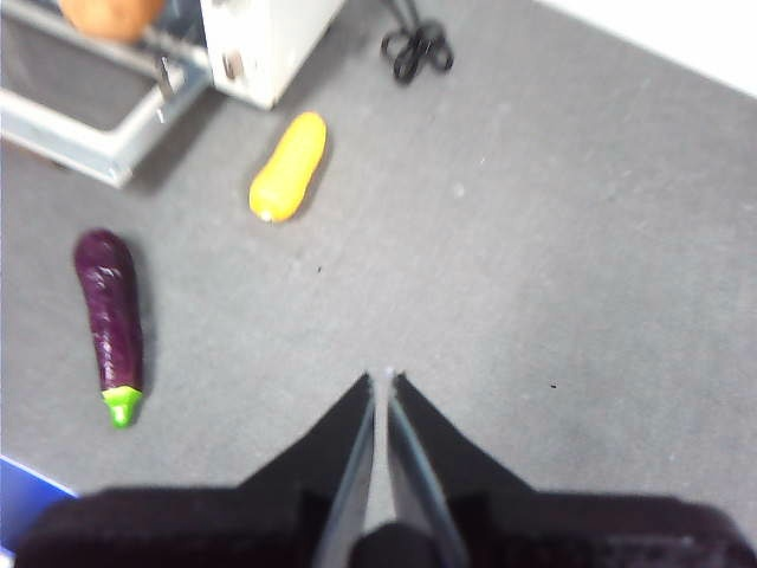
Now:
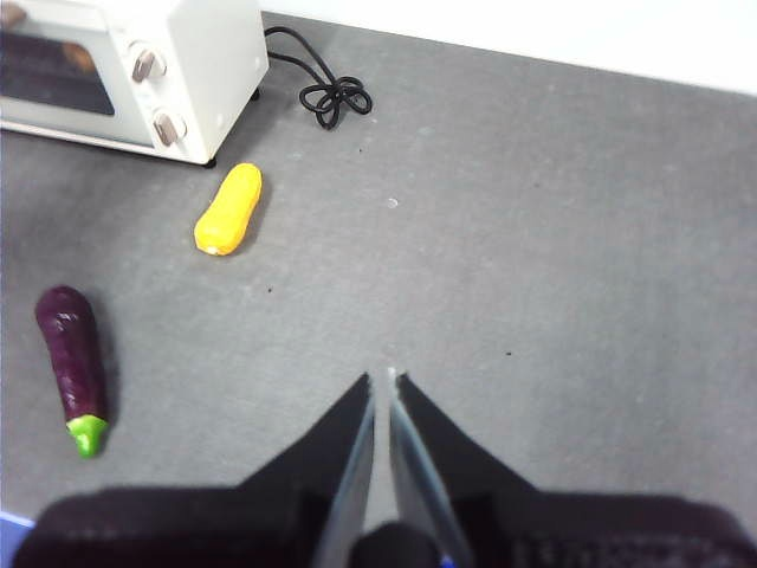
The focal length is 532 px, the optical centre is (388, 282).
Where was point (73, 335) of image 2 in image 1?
[116, 295]
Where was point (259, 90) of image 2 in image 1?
[334, 20]
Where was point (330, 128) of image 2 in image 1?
[405, 83]
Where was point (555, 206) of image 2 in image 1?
[625, 228]
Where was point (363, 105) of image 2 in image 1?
[444, 62]
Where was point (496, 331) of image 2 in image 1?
[543, 360]
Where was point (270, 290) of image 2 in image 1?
[319, 270]
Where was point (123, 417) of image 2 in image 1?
[158, 388]
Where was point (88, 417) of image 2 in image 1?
[125, 388]
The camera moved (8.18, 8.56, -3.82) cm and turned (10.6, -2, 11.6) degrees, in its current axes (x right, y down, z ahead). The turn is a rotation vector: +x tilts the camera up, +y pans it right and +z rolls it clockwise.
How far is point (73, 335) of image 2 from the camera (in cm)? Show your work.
Match in image 1: (116, 295)
Lens distortion: small
Without the rotation = (116, 295) rotated by (-10.6, 2, -11.6) degrees = (149, 447)
Parallax in y = 447 − 335 = 112 px
Pixels from centre = 447 − 282 = 165 px
Depth = (focal length × move down − pixels from centre × move ahead) / parallax = (532 × 8.56 − 165 × (-3.82)) / 112 = (4553.92 − (-630.3)) / 112 = 5184.22 / 112 = 46.3 cm
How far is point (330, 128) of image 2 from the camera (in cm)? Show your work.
Match in image 1: (405, 83)
Lens distortion: small
Without the rotation = (405, 83) rotated by (-10.6, 2, -11.6) degrees = (393, 187)
Parallax in x = 393 − 330 = 63 px
Pixels from centre = 393 − 388 = 5 px
Depth = (focal length × move right − pixels from centre × move ahead) / parallax = (532 × 8.18 − 5 × (-3.82)) / 63 = (4351.76 − (-19.1)) / 63 = 4370.86 / 63 = 69.4 cm
